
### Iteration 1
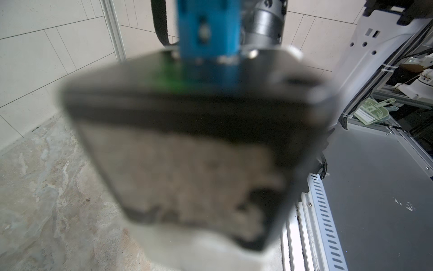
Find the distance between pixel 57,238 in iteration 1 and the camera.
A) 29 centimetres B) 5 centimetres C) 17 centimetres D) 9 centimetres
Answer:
A)

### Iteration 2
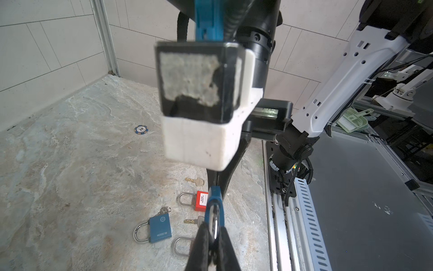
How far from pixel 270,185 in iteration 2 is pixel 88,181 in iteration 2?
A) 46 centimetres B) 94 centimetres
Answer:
A)
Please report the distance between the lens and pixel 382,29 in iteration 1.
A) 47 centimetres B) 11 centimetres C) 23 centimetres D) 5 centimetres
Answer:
C)
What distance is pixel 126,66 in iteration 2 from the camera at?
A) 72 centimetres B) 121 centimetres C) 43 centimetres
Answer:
A)
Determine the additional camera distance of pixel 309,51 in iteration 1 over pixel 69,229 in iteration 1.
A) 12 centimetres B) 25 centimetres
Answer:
B)
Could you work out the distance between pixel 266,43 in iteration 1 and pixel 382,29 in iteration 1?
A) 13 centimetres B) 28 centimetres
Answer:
B)
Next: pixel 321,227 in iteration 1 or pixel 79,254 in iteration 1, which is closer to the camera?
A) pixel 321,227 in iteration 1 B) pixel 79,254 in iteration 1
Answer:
B)
